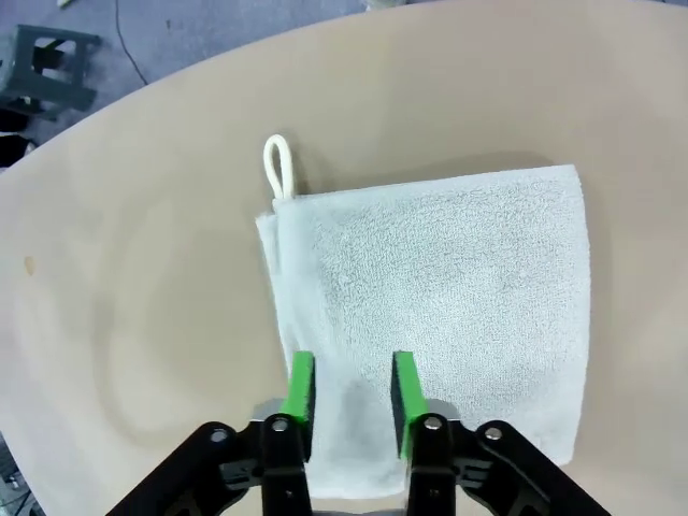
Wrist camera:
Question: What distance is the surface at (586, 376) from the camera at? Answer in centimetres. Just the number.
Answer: 20.4

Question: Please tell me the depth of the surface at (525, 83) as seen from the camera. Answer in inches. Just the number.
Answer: 7.2

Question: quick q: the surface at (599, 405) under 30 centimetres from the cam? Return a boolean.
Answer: True

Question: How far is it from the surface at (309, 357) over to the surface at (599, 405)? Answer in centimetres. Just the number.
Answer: 19.6

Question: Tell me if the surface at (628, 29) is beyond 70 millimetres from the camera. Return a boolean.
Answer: True

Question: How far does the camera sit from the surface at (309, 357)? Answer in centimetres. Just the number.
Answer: 14.7

